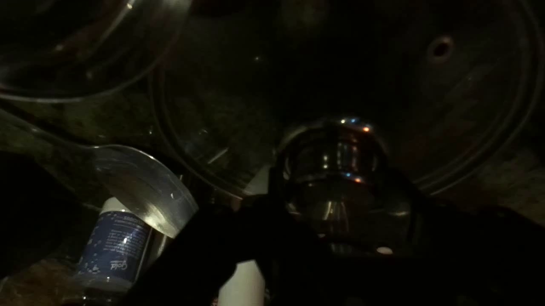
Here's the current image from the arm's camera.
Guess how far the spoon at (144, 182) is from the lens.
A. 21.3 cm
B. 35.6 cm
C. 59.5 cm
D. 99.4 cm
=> A. 21.3 cm
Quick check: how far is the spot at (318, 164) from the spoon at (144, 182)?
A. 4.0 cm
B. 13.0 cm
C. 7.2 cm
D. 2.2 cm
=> B. 13.0 cm
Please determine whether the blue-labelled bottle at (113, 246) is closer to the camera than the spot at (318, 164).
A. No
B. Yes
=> A. No
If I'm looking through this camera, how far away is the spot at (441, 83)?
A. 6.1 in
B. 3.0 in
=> A. 6.1 in
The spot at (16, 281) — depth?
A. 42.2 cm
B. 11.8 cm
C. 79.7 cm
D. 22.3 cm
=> D. 22.3 cm
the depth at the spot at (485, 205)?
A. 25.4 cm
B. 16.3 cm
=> A. 25.4 cm
